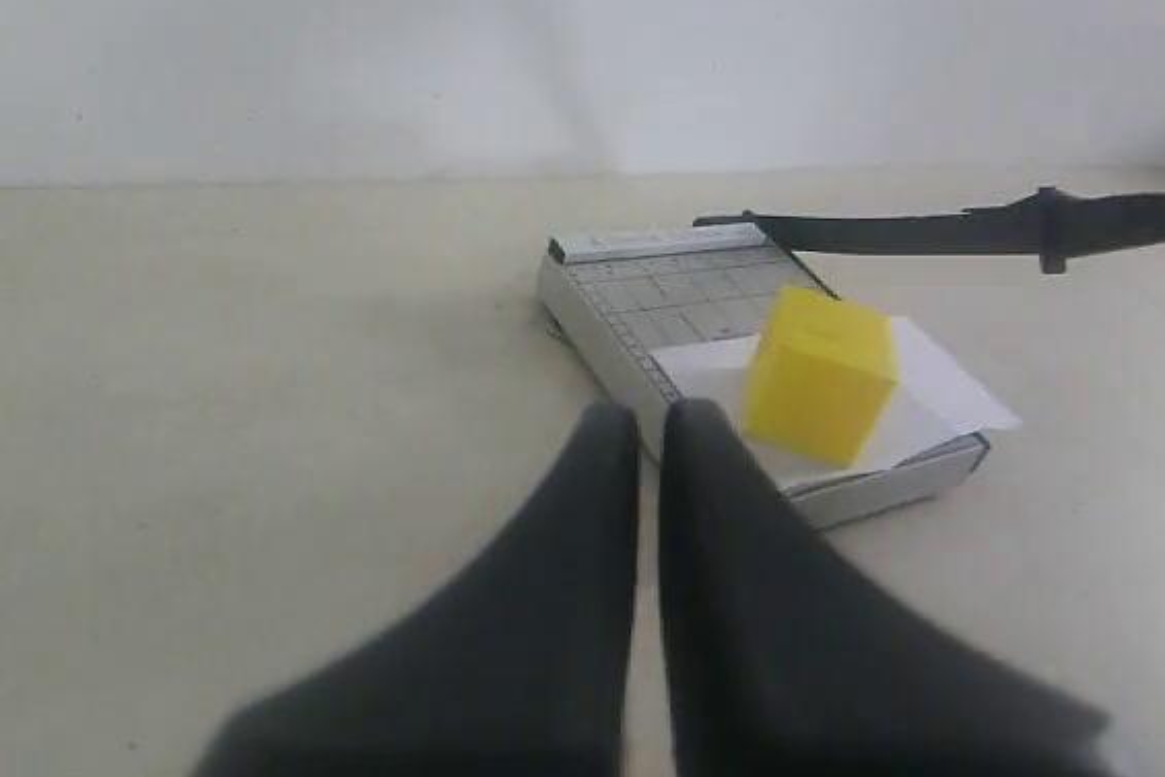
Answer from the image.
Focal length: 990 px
Question: Ignore everything else; how wide is the yellow cube?
Answer: 6.8 centimeters

Question: how far away is the white paper at pixel 941,402 from the yellow cube at pixel 821,380
Answer: 13.2 centimeters

Question: what depth is the white paper at
Answer: 58.8 centimeters

Question: Find the distance between the yellow cube and the camera.
Answer: 49.3 centimeters

